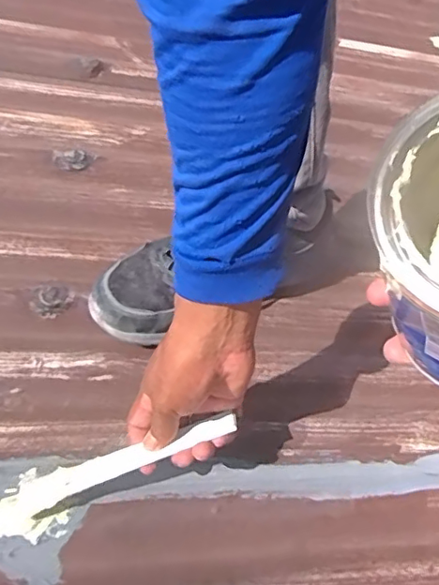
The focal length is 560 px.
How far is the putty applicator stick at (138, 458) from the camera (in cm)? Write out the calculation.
Opposite edges: (18, 507), (234, 412)
Real size ≈ 19.0 cm
Apparent size = √((234 − 18)² + (507 − 412)²) = 236 px
Distance from the camera = focal length × real size / apparent size = 560 × 19.0 / 236 = 45.1 cm
